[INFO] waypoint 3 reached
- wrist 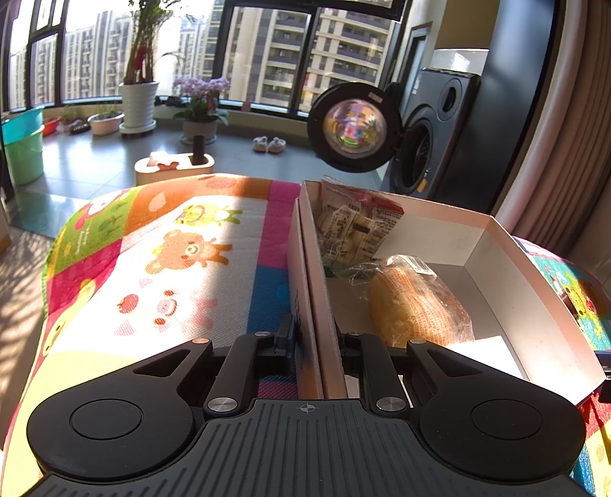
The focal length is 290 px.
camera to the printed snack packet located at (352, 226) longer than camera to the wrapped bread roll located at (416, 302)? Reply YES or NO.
YES.
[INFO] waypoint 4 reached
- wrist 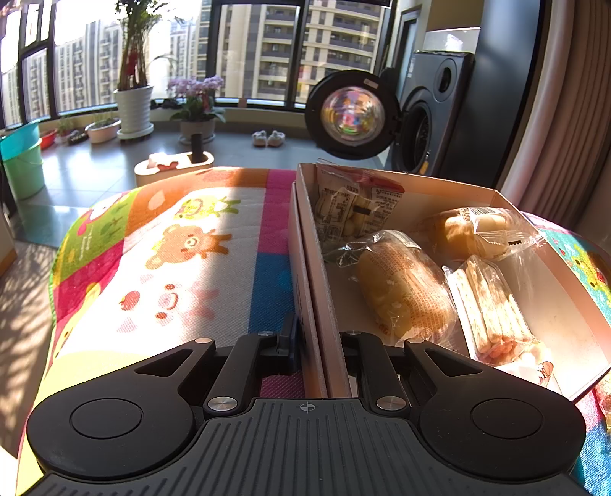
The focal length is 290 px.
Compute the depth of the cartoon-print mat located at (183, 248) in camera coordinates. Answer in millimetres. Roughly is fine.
212 millimeters.
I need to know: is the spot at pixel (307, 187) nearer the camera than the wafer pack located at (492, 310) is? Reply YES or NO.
NO.
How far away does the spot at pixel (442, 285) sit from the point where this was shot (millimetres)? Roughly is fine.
161 millimeters.
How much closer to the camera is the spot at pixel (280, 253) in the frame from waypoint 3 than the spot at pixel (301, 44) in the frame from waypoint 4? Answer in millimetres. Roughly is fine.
1522 millimeters.
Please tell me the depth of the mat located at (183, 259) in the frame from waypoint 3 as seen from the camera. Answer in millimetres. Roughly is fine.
209 millimeters.
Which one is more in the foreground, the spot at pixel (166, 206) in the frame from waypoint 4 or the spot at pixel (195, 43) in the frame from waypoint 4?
The spot at pixel (166, 206) in the frame from waypoint 4.
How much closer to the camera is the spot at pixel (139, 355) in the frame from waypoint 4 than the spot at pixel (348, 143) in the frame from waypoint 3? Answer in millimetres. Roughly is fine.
1340 millimeters.
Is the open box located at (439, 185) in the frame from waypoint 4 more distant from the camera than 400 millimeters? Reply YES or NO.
NO.
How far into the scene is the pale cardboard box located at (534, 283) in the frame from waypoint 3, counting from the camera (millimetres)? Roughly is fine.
186 millimeters.
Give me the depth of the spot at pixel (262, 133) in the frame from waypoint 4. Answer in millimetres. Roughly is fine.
1885 millimeters.
